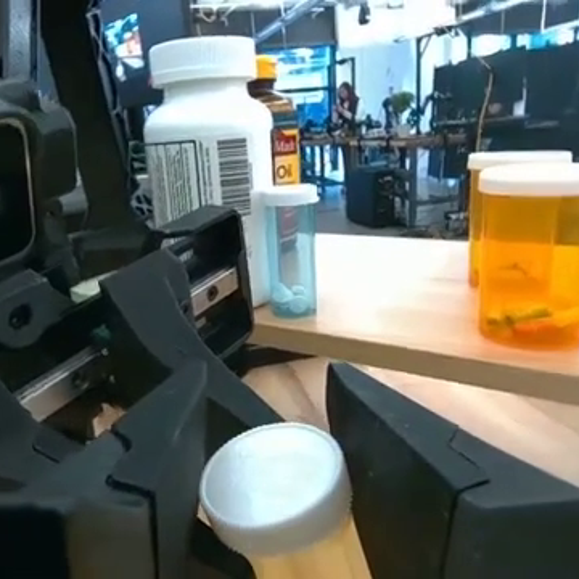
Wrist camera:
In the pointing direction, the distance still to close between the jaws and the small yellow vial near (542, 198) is 8.8 centimetres.
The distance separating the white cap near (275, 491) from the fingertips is 2.7 centimetres.
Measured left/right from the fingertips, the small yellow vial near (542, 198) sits 10.3 centimetres to the right.
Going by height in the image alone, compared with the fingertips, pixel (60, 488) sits lower.
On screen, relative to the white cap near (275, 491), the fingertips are higher.
